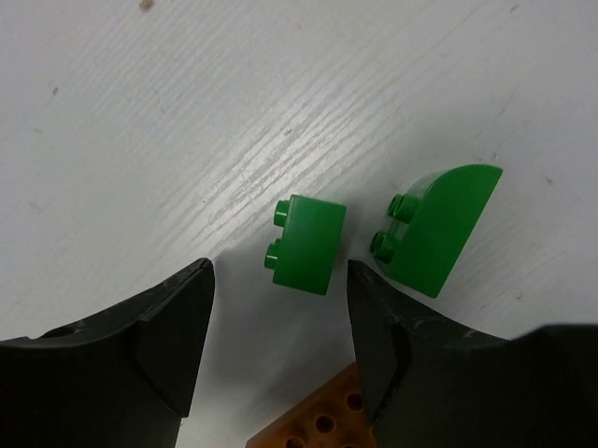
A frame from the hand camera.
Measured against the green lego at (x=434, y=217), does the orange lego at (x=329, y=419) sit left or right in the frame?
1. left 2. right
1.

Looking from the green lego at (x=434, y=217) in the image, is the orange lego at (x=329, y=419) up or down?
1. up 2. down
2.

